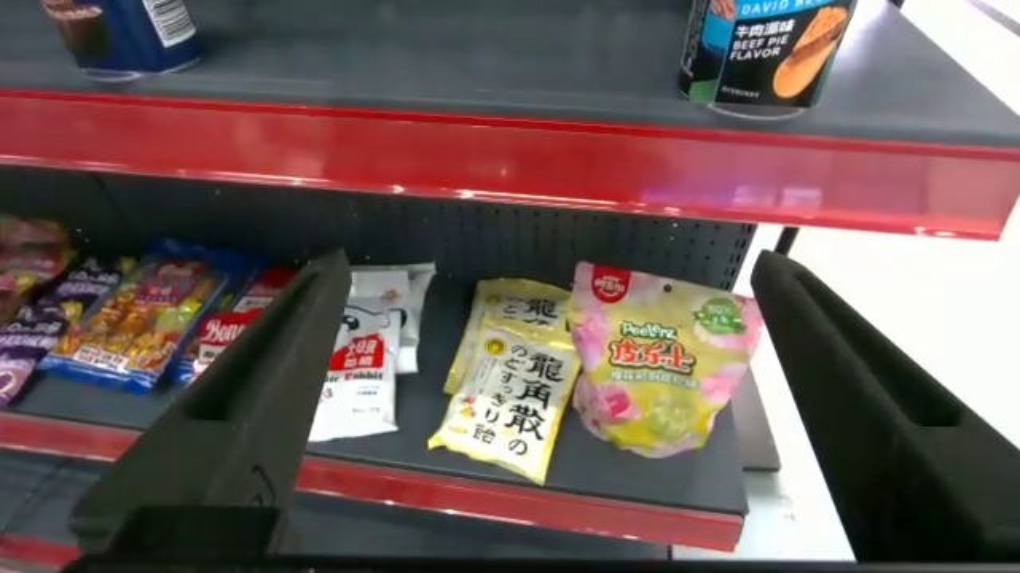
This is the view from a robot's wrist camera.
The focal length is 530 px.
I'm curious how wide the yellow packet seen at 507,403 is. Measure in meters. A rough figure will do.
0.12 meters

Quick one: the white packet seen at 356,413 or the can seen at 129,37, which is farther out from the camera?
the white packet

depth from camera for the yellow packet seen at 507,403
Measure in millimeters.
598 millimeters

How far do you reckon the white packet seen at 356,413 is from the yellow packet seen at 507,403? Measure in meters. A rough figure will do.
0.17 meters

